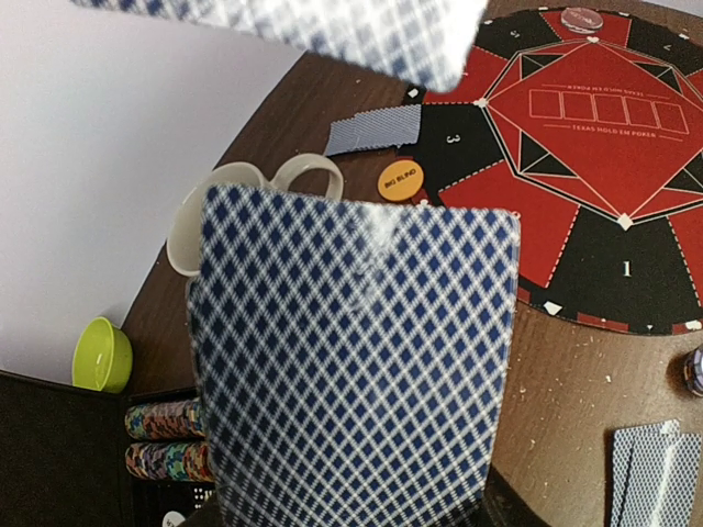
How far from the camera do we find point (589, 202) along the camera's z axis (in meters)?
0.28

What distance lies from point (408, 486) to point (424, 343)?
0.098ft

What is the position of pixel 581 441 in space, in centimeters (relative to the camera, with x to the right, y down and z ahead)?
(16.1, 12.3, 21.9)

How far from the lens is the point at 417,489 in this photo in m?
0.06

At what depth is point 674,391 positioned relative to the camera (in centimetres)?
20.2

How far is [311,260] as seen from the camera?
0.192ft

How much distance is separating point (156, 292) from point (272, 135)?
0.885ft

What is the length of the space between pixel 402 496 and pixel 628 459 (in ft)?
0.80

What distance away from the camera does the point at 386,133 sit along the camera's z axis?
1.302 feet

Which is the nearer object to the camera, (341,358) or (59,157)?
(341,358)

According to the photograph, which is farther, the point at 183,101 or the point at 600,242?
the point at 183,101

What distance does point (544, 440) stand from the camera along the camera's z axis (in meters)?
0.23

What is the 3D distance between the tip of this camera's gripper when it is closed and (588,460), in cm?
21.8

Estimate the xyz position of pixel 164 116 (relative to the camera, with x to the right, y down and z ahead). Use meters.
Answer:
(-0.271, -0.216, 0.425)

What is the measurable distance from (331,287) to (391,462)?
35mm

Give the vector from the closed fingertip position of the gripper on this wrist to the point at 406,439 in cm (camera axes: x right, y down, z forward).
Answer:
(0.7, -2.2, -3.0)

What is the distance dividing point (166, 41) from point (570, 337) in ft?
1.88

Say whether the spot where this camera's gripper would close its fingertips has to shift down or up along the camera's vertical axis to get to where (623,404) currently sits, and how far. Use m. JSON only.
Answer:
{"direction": "down", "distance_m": 0.045}

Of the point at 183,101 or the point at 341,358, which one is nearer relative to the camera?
the point at 341,358

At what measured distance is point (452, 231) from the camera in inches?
2.45

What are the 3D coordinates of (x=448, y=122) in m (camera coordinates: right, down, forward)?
(0.095, -0.167, 0.376)

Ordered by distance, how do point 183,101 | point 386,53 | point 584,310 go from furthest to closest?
point 183,101
point 584,310
point 386,53

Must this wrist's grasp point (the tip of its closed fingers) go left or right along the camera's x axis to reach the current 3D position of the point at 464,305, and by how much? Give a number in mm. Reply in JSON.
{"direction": "right", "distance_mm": 17}

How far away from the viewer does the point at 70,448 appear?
0.28 meters

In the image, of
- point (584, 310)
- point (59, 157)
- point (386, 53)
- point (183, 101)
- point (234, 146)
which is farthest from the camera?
point (234, 146)

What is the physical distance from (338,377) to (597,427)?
0.837 feet

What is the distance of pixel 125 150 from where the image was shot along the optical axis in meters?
0.40
